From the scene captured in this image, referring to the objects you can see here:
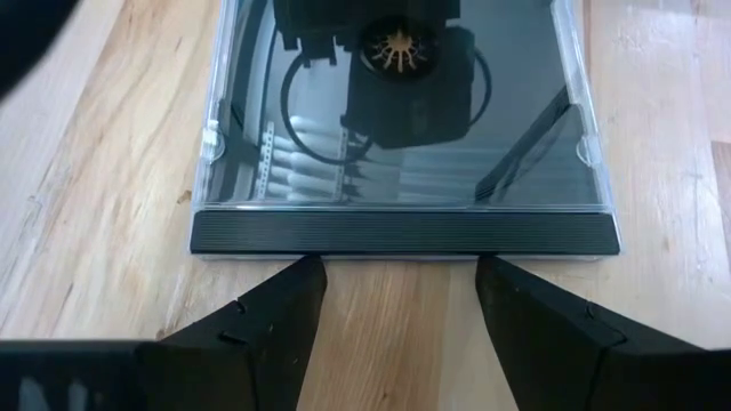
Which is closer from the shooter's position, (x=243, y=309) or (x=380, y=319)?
(x=243, y=309)

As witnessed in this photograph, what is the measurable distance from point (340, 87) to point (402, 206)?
4.4 cm

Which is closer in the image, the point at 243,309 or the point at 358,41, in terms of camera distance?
the point at 243,309

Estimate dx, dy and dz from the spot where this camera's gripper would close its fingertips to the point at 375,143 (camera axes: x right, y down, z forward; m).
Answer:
(-0.008, -0.039, 0.003)

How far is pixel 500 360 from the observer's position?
0.298ft

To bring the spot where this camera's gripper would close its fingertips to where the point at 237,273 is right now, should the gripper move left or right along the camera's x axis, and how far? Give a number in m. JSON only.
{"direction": "left", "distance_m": 0.046}

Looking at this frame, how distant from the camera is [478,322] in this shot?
0.098 m

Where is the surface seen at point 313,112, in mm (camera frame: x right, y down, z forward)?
(-17, -30, 114)

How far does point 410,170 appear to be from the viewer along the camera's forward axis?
4.32 inches

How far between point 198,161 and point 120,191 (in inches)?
1.18

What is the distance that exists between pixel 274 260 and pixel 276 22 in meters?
0.079

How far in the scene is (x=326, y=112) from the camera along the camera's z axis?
11.5cm

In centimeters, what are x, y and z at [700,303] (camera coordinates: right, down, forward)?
(9.5, 2.7, 10.4)

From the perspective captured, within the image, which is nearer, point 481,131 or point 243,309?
point 243,309

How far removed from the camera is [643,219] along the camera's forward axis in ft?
0.335

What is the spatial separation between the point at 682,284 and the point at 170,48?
0.579 feet

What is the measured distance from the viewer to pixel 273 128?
4.42 inches

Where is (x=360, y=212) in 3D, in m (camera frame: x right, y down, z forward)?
(-0.002, 0.001, 0.102)

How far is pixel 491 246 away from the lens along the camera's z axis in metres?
0.098

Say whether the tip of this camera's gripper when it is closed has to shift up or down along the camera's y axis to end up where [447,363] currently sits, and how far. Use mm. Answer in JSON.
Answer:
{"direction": "down", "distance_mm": 20}

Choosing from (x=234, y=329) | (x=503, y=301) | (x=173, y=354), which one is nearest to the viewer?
(x=173, y=354)

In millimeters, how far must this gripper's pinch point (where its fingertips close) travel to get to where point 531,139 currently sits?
56

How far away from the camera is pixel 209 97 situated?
11.5 cm

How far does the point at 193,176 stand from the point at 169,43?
5.7 centimetres

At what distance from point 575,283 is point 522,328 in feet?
0.096

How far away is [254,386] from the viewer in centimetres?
6.1

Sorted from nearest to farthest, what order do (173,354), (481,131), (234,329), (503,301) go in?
1. (173,354)
2. (234,329)
3. (503,301)
4. (481,131)
